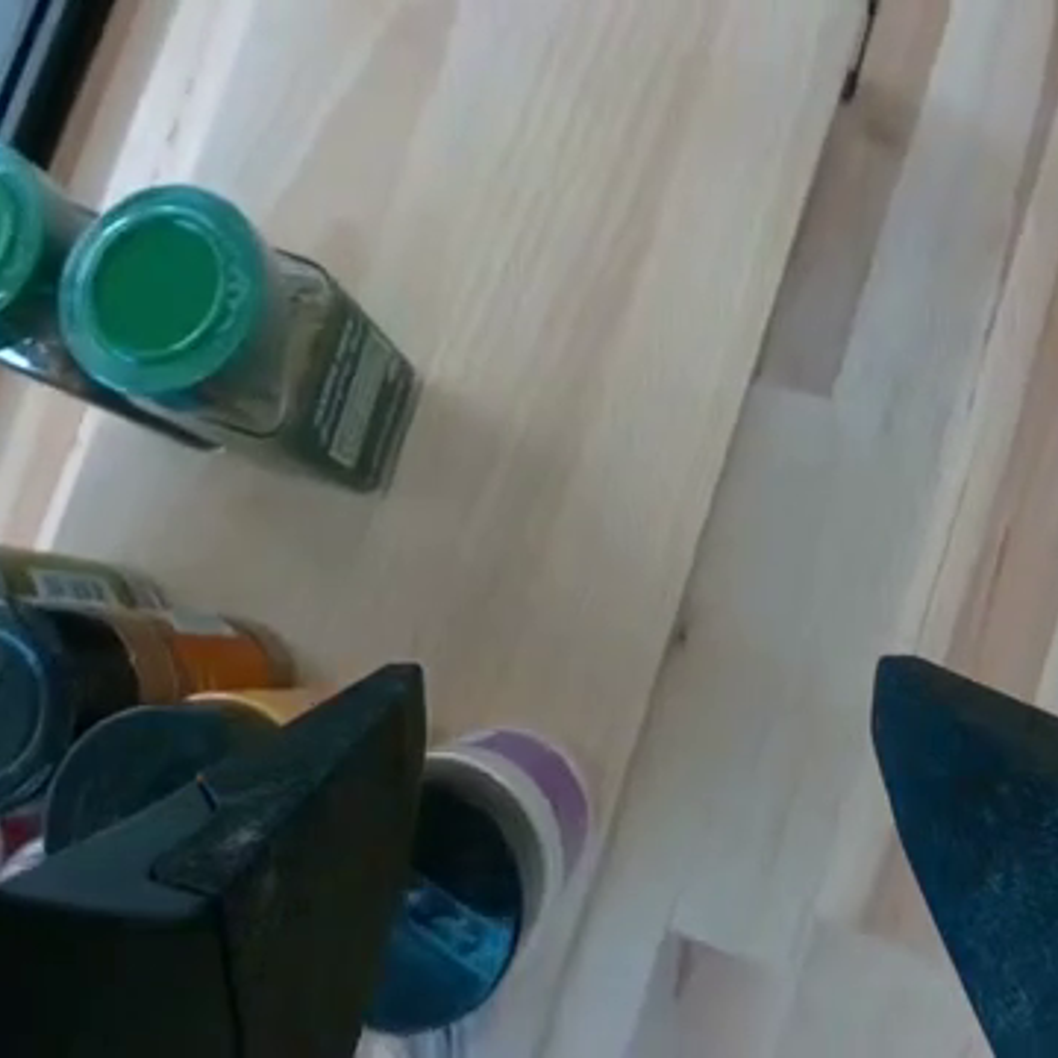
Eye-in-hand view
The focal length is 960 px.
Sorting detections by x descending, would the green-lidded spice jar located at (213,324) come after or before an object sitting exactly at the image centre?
After

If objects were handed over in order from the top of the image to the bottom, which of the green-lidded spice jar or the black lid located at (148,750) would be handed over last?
The black lid

